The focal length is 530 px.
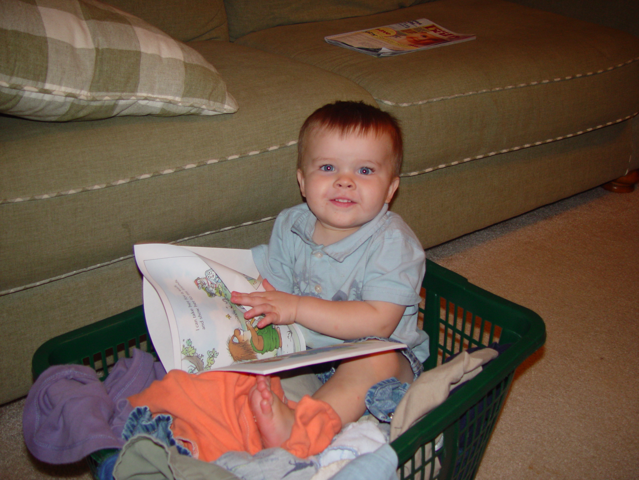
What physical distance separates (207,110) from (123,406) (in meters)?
0.46

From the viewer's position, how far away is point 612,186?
5.35 feet

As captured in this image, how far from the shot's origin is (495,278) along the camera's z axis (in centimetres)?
120

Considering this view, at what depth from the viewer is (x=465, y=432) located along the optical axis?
66cm

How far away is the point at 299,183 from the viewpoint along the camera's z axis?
2.86 ft

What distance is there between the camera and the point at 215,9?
134 centimetres

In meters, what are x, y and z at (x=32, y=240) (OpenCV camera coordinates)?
(-0.39, 0.00, 0.72)

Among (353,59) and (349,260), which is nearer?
(349,260)

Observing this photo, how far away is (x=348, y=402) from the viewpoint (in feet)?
2.29

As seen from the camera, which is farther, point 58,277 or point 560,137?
point 560,137

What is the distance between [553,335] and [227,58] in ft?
2.84

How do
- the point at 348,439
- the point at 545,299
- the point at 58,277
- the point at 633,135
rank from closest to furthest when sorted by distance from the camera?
the point at 348,439
the point at 58,277
the point at 545,299
the point at 633,135

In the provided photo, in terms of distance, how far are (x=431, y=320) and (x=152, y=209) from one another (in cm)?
48

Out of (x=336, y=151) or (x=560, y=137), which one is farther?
(x=560, y=137)

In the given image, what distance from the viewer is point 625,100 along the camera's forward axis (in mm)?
1356

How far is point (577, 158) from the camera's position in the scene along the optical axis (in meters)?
1.40

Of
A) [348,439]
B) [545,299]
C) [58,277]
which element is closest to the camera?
[348,439]

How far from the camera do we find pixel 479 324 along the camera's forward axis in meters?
1.07

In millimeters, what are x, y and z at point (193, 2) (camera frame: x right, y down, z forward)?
(-307, -576, 1296)

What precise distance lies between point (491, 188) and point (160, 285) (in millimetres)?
845

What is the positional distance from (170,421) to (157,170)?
374mm

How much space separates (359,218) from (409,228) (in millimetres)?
96

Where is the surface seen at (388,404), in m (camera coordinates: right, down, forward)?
(0.09, 0.21, 0.69)
